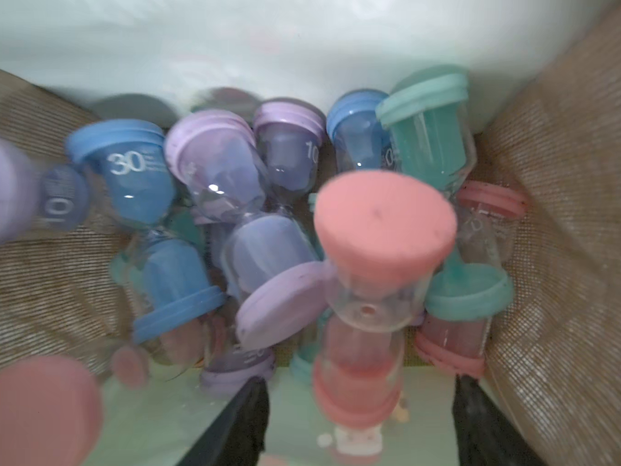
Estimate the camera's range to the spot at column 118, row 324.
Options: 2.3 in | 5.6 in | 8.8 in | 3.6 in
8.8 in
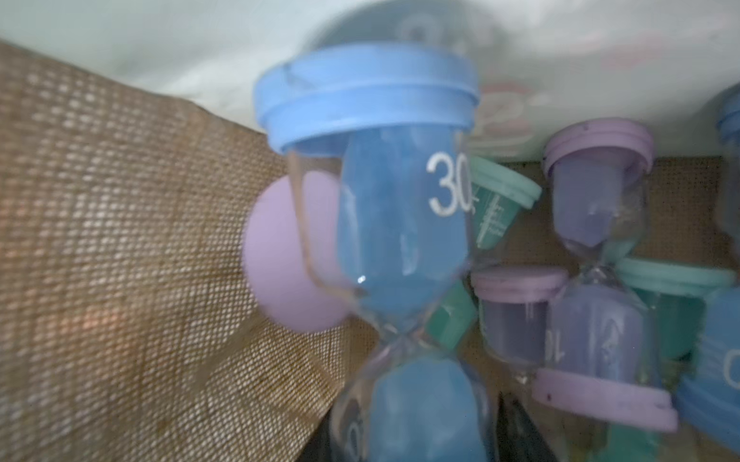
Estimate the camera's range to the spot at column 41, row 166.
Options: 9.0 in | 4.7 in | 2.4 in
2.4 in
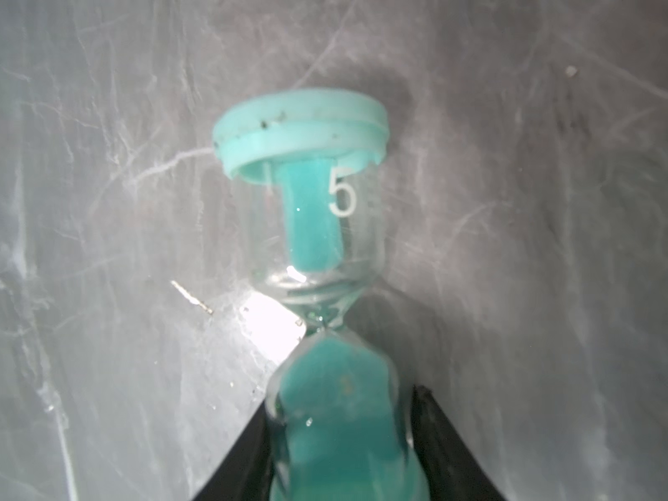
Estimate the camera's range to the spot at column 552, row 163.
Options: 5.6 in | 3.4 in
3.4 in
